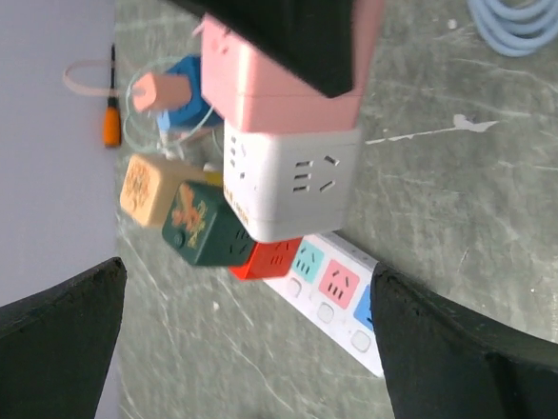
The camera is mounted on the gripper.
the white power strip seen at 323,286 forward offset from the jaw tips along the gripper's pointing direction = 0.113m
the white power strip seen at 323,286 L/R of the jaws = Right
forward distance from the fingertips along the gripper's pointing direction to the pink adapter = 0.058m
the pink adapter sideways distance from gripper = Right 0.005m
